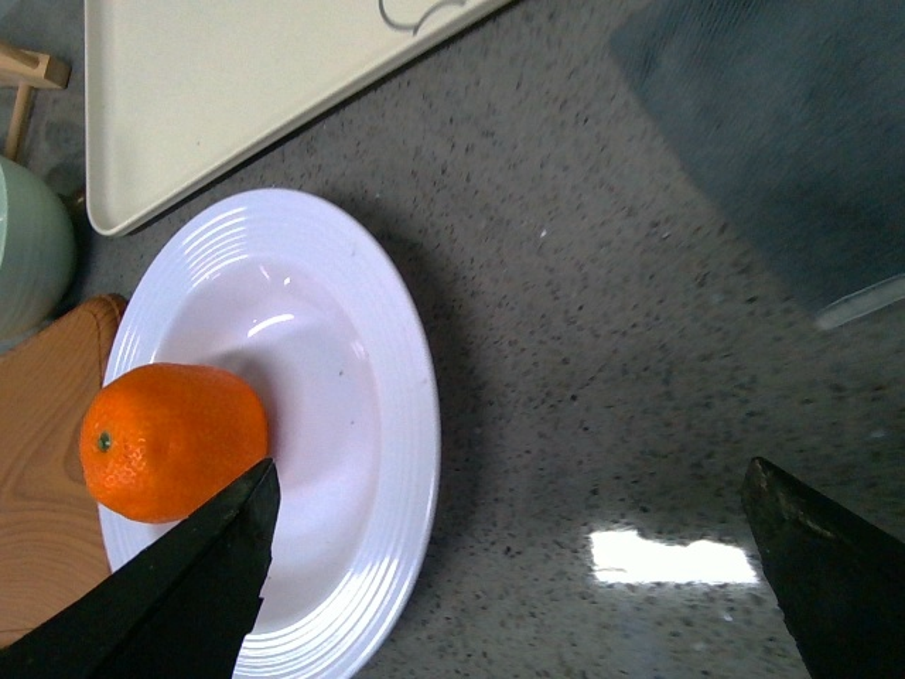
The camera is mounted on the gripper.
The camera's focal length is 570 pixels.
- how much distance between gripper fingers and the orange
Give it in m. No need to be exact. Leave out the unit.
= 0.17
- How far forward along the approach axis does the plate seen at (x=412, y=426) sit relative to the gripper's fingertips (m)? No need to be exact. Leave out the unit.
= 0.08
- For alignment with the plate, would you move the gripper left or right?
= left
